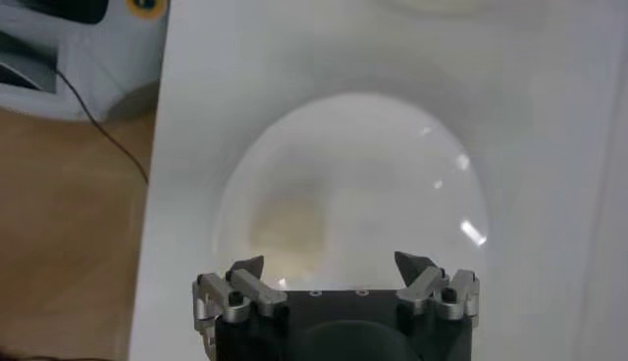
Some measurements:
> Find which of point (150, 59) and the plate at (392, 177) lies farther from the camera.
Point (150, 59)
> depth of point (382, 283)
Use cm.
38 cm
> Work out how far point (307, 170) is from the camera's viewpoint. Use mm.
346 mm
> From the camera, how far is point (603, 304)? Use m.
0.45 m
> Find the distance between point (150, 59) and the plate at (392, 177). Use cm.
70 cm
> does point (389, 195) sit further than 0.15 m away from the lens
Yes
